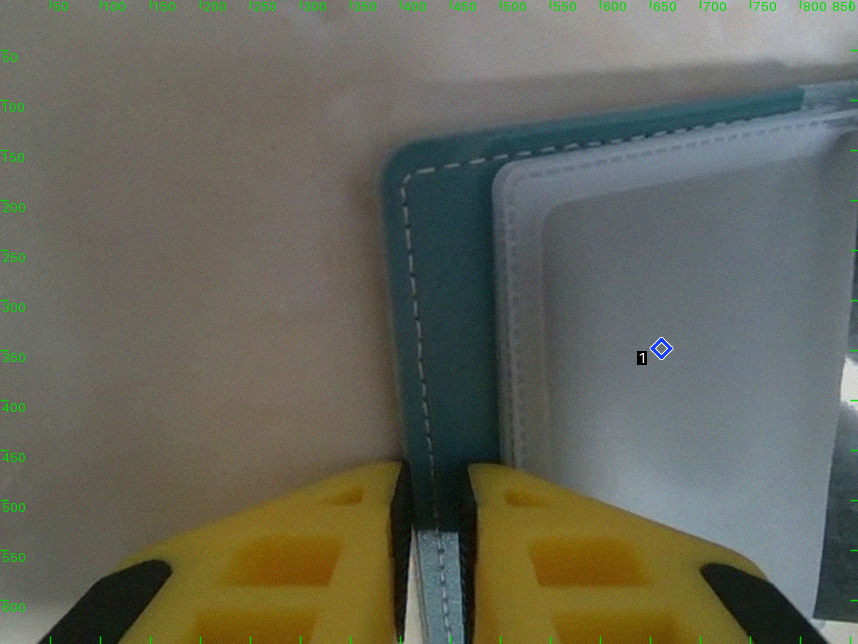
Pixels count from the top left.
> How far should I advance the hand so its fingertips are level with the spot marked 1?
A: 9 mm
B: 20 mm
A
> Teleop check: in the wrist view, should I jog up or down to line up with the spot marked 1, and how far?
up 19 mm
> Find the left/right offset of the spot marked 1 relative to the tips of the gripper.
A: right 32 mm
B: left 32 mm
A
